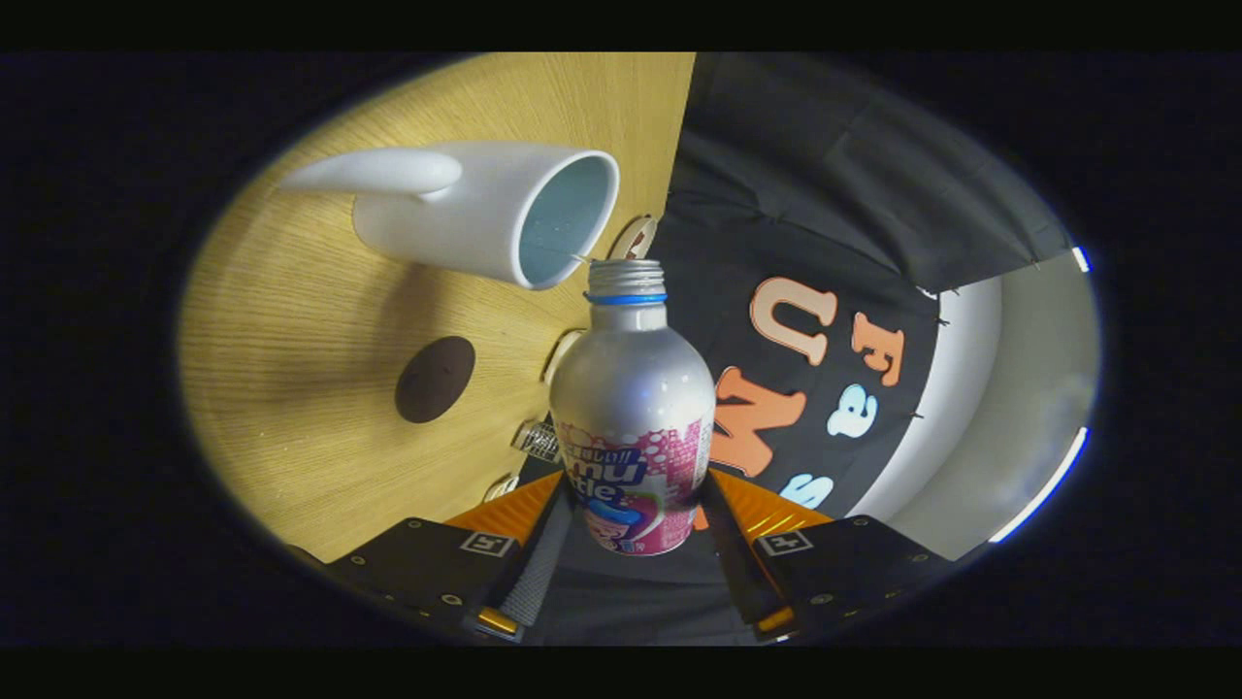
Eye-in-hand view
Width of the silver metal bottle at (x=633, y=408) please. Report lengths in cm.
Looks like 6.3 centimeters.
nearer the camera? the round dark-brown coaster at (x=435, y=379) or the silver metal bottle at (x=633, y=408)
Should be the silver metal bottle.
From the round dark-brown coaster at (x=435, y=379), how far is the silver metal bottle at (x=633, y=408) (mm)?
Around 254 millimeters.
